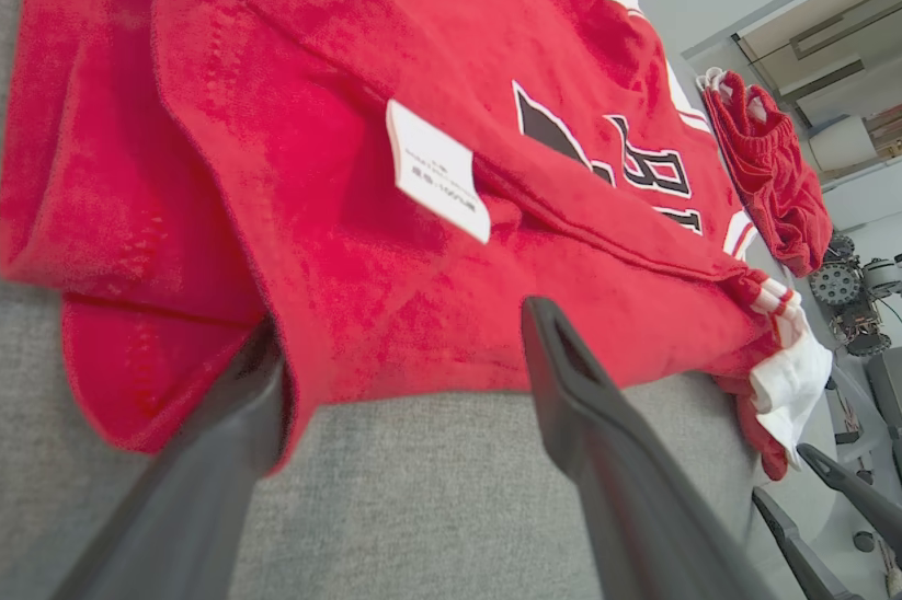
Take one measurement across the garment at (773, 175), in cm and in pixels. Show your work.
Actual size ≈ 19.3 cm
Opposite edges: (724, 71), (817, 268)
Size in pixels = √((817 − 724)² + (268 − 71)²) = 218 px
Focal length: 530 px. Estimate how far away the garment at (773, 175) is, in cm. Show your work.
Distance from the camera = focal length × actual size ÷ size in pixels = 530 × 19.3 ÷ 218 = 46.9 cm
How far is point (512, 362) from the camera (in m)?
0.148
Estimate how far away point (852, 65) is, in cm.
325.0
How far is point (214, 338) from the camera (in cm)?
10.3
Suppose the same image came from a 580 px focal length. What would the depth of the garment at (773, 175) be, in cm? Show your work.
Distance from the camera = focal length × actual size ÷ size in pixels = 580 × 19.3 ÷ 218 = 51.3 cm
